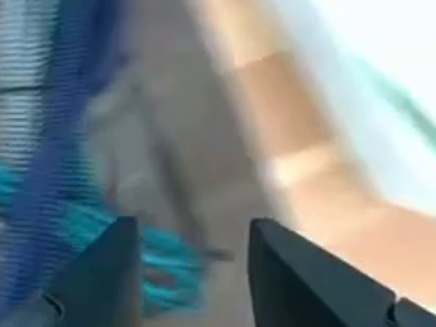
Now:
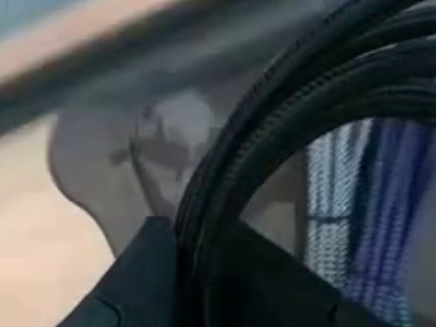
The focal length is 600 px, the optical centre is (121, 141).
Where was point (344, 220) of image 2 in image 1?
[36, 91]
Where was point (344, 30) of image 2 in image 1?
moved
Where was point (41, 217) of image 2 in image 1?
out of view
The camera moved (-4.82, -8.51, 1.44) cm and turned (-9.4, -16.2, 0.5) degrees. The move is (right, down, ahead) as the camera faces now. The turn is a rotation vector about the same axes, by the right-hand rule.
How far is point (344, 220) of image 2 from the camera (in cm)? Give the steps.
Same point in image 1: (36, 91)
Lens distortion: small
Without the rotation = (36, 91) rotated by (9.4, 16.2, -0.5) degrees = (206, -11)
Disparity in y = -11 - 220 = -231 px
Pixels from centre = -11 - 141 = -152 px
Depth = (focal length * move down - pixels from centre * move ahead) / disparity = (600 * (-8.51) - (-152) * 1.44) / (-231) = (-5106 - (-218.88)) / (-231) = -4887.12 / (-231) = 21.2 cm
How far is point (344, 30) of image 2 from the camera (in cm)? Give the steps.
Same point in image 1: it moved, so can't triangulate
Estimated depth ~ 10.2 cm
